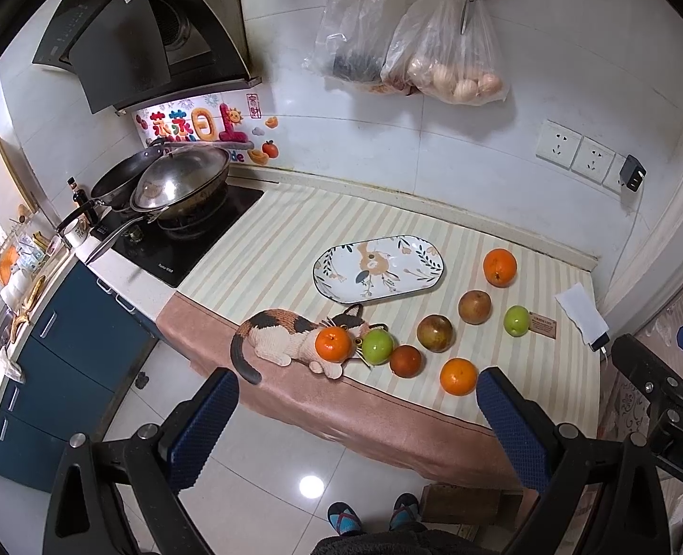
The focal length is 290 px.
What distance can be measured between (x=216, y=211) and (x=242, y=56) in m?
0.45

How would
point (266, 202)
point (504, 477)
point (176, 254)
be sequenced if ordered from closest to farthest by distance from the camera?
point (504, 477) → point (176, 254) → point (266, 202)

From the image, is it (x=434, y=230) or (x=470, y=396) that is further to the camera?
(x=434, y=230)

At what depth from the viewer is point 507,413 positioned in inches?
3.15

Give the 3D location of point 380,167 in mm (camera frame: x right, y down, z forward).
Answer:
(98, -285, 710)

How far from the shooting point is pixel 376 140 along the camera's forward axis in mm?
655

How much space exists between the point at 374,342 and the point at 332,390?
0.362 ft

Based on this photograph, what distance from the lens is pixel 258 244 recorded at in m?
0.71

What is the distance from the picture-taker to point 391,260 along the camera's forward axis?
0.64 m

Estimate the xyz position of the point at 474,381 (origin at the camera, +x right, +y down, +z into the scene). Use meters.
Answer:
(0.218, 0.173, 0.424)

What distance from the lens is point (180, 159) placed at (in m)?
0.66

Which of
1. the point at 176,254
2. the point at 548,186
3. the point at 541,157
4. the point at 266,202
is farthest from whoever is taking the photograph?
the point at 266,202

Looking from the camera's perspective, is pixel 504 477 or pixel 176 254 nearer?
pixel 504 477

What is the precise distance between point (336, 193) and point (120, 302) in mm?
767

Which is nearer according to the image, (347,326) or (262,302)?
(347,326)

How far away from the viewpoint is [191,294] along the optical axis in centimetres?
62.6

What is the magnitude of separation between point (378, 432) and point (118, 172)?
1280mm

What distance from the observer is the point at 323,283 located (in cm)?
60.1

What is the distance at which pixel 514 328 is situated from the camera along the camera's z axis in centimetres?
48.2

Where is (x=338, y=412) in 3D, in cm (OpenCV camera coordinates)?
(-0.7, 22.4, 44.7)

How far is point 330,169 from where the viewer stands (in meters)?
0.79

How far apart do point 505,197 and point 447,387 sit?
46.8 cm

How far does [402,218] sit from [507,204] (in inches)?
10.92
